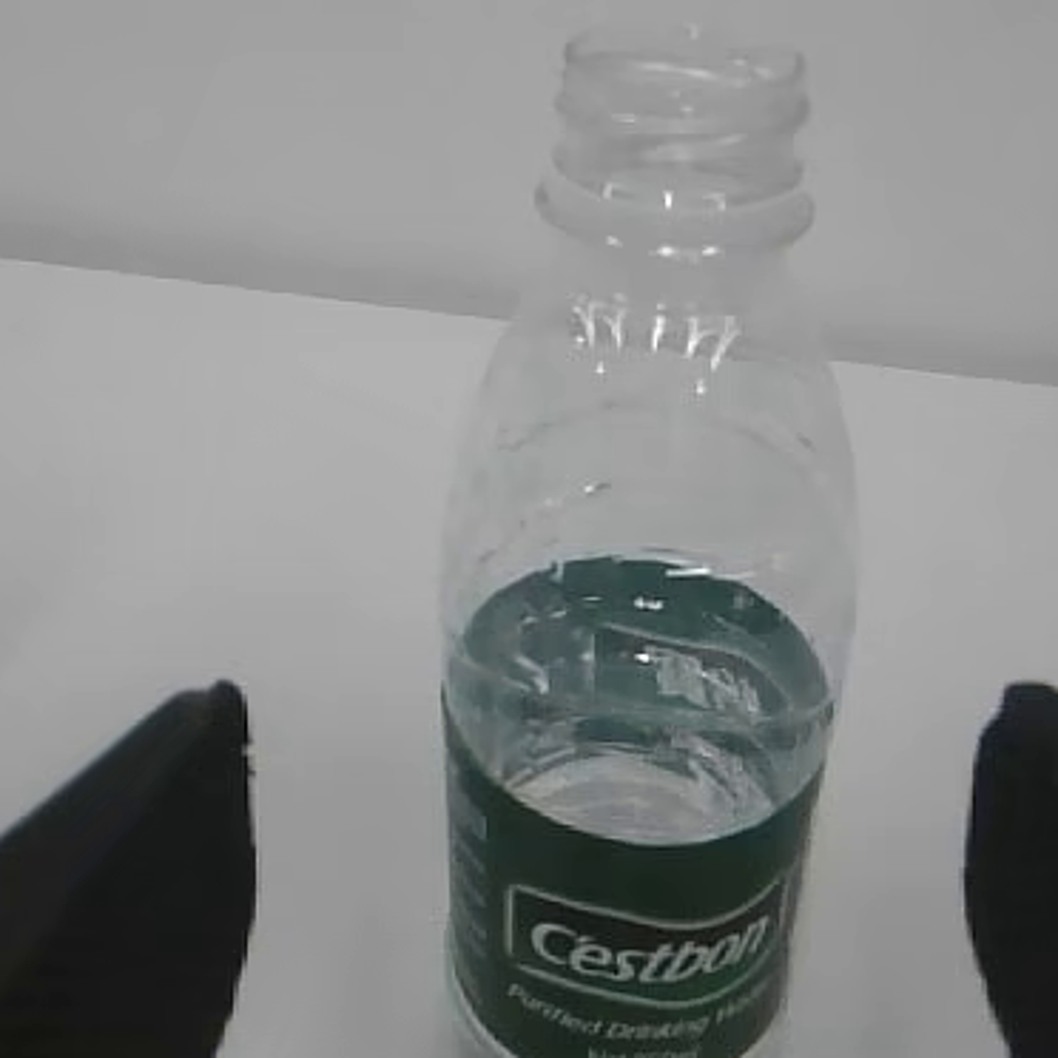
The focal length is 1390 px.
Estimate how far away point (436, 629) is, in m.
0.337
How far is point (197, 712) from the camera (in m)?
0.109
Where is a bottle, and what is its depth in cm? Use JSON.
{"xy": [652, 527], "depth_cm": 17.2}
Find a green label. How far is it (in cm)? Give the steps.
Location: (621, 965)
Opposite edges: (450, 891), (789, 948)
Size in pixels = √((789 - 450)² + (948 - 891)²) = 344 px
True size ≈ 5.2 cm
Depth = focal length × true size / size in pixels = 1390 × 5.2 / 344 = 21.0 cm
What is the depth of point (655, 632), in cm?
17.5
